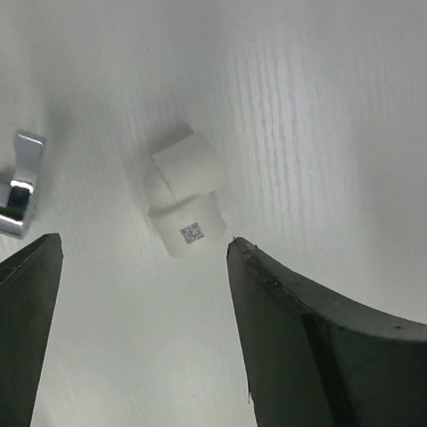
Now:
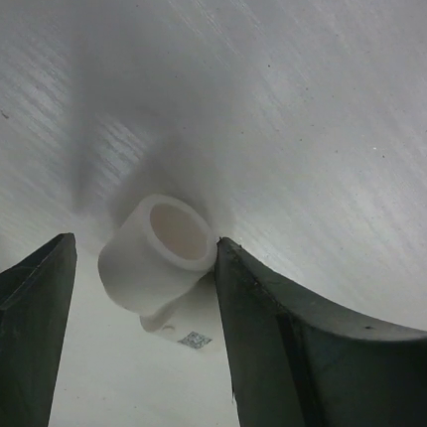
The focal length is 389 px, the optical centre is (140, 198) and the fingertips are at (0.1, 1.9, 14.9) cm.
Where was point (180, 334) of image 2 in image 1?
[186, 222]
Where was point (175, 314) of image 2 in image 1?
[192, 203]
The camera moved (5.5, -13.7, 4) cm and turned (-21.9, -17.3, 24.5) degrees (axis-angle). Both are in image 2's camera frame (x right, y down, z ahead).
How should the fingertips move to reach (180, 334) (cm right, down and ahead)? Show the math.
In image 1: (186, 222)
Lens distortion: small
Without the rotation = (186, 222) rotated by (21.9, 17.3, -24.5) degrees = (290, 14)
Shift in y = 14 - 334 = -320 px
Pixels from centre = 14 - 198 = -184 px
Depth = (focal length * move down - pixels from centre * move ahead) / shift = (389 * (-13.7) - (-184) * 4) / (-320) = (-5329.3 - (-736)) / (-320) = -4593.3 / (-320) = 14.4 cm
Right of the camera = (x - centre x) * depth / focal length = (180 - 140) * 14.4 / 389 = 1.5 cm
Down from the camera = (y - centre y) * depth / focal length = (334 - 198) * 14.4 / 389 = 5.0 cm
Offset = (right, down, depth) - fingertips = (1.5, 5.0, 14.4) - (0.1, 1.9, 14.9) = (1.4, 3.1, -0.5) cm
If I closed now, would that point be between the fingertips? maybe
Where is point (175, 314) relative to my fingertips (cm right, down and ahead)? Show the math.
In image 1: (192, 203)
Lens distortion: small
Without the rotation = (192, 203) rotated by (21.9, 17.3, -24.5) degrees = (290, -12)
Shift in y = -12 - 314 = -326 px
Pixels from centre = -12 - 198 = -210 px
Depth = (focal length * move down - pixels from centre * move ahead) / shift = (389 * (-13.7) - (-210) * 4) / (-326) = (-5329.3 - (-840)) / (-326) = -4489.3 / (-326) = 13.8 cm
Right of the camera = (x - centre x) * depth / focal length = (175 - 140) * 13.8 / 389 = 1.2 cm
Down from the camera = (y - centre y) * depth / focal length = (314 - 198) * 13.8 / 389 = 4.1 cm
Offset = (right, down, depth) - fingertips = (1.2, 4.1, 13.8) - (0.1, 1.9, 14.9) = (1.1, 2.2, -1.1) cm
If I closed now, would that point be between the fingertips? yes
